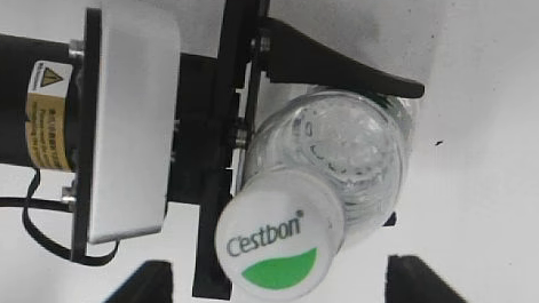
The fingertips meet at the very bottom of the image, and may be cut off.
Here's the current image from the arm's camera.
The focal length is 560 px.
end effector tip to the cap at (274, 244) distance = 2.3 cm
